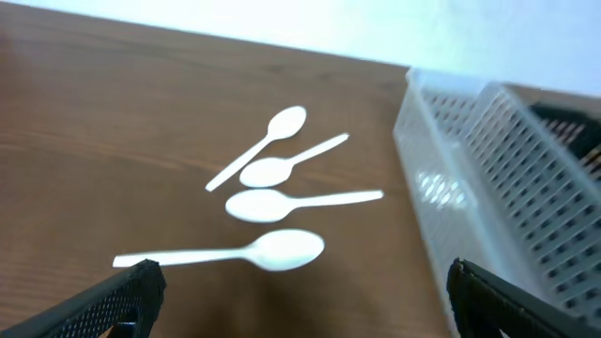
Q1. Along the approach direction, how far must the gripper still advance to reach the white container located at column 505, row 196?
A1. About 0.221m along the axis.

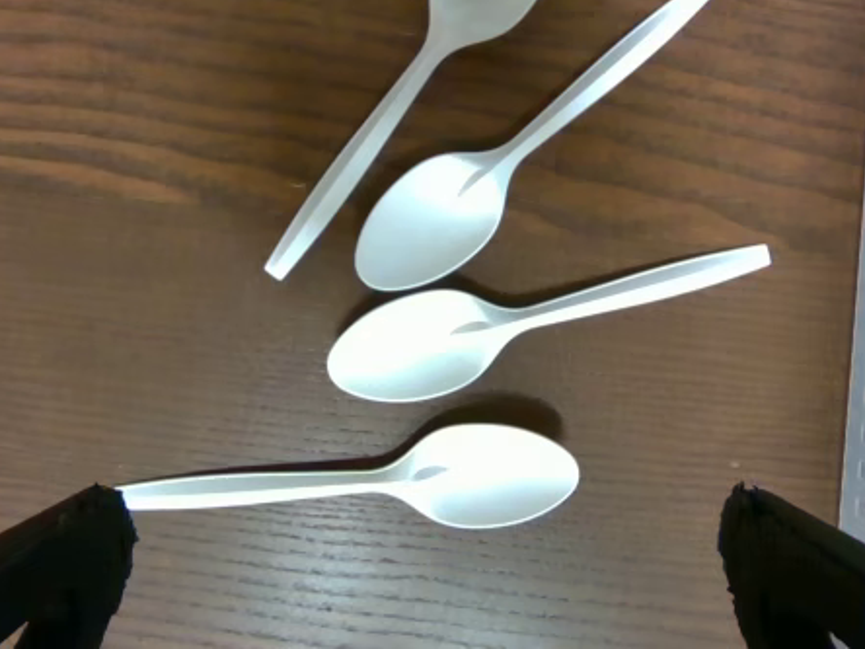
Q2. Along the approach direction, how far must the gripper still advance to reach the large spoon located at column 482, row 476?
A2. About 0.103m along the axis.

